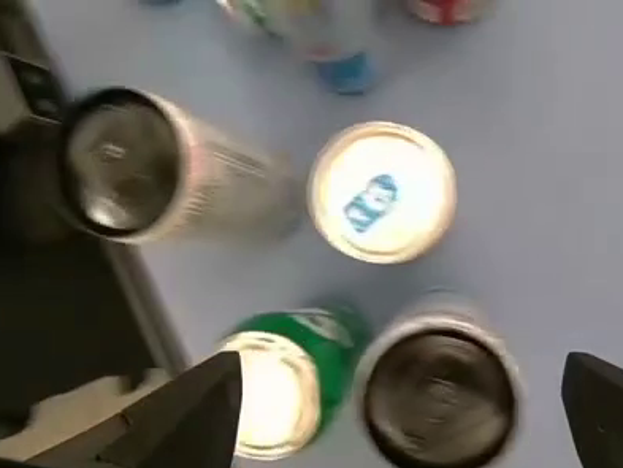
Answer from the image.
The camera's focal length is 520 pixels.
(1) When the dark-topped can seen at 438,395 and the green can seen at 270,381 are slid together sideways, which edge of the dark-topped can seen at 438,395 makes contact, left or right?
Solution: Left
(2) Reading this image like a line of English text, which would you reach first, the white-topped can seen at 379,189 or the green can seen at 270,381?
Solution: The green can
